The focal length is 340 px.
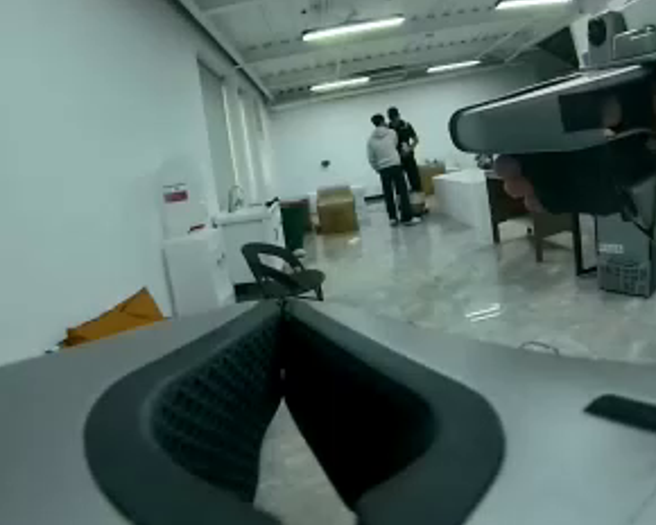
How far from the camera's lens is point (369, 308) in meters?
2.963

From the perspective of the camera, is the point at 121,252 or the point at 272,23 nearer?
the point at 121,252

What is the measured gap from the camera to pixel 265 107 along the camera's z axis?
4.870m

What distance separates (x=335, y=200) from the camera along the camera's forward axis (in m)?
5.367

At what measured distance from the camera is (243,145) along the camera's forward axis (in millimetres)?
4229

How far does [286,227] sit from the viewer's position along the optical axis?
458.6 cm

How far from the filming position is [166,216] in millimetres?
2067

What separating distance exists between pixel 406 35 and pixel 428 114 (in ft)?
4.654

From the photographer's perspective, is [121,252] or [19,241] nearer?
[19,241]

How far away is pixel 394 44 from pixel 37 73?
485.2cm

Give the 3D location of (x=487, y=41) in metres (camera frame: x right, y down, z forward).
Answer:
(2.747, -3.338, 4.578)

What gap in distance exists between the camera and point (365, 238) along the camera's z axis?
4949 mm

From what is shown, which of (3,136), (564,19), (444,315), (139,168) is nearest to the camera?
(3,136)

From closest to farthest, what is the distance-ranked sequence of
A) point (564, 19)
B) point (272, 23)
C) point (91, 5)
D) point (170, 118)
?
point (91, 5) < point (170, 118) < point (272, 23) < point (564, 19)

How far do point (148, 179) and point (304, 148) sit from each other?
11.493ft

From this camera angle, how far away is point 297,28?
12.141 feet

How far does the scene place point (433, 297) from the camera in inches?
116.57

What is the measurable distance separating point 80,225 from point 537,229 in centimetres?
344.9

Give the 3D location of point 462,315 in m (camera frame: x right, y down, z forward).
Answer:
(0.972, 0.417, 2.582)

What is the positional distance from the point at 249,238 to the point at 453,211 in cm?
317.6

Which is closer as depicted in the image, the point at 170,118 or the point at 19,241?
the point at 19,241

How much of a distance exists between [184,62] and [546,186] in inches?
129.37

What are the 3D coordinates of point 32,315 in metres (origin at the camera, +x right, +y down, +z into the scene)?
(-1.053, 0.281, 1.054)
